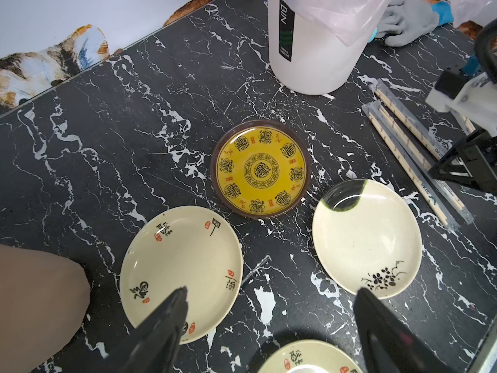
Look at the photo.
1. how far ahead of the gripper tips is the cream plate at (185, 250) along its axis
14.5 cm
2. Is the cream plate at (185, 250) rightward of where the gripper currently is?
no
